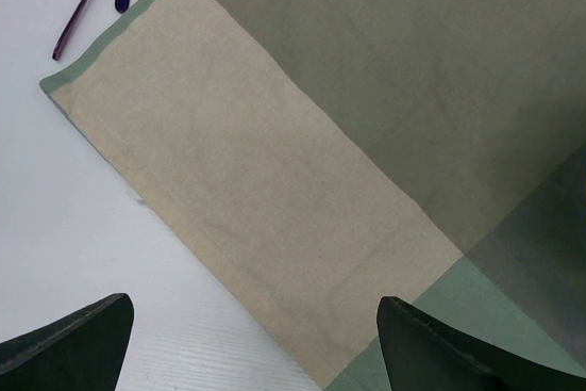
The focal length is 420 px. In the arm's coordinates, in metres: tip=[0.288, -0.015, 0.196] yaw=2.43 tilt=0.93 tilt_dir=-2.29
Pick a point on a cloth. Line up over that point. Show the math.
Cloth: pixel (284, 185)
Where the gripper would land: (262, 287)
Gap right in the picture: about 0.017 m
Gap up in the picture: about 0.080 m
Picture right, in the arm's axes = (cos(yaw), sin(yaw)) = (cos(2.43), sin(2.43)) = (-0.757, 0.653)
Picture up, in the arm's axes = (-sin(yaw), cos(yaw)) = (-0.653, -0.757)
Move = gap right * picture right + gap up * picture up = 0.017 * (-0.757, 0.653) + 0.080 * (-0.653, -0.757) = (-0.065, -0.049) m
New position = tip + move = (0.288, -0.015) + (-0.065, -0.049) = (0.223, -0.064) m
Distance to move = sqrt((-0.065)^2 + (-0.049)^2) = 0.081 m
Lined up to begin with (within 0.02 m)? 0.081 >= 0.02, so no
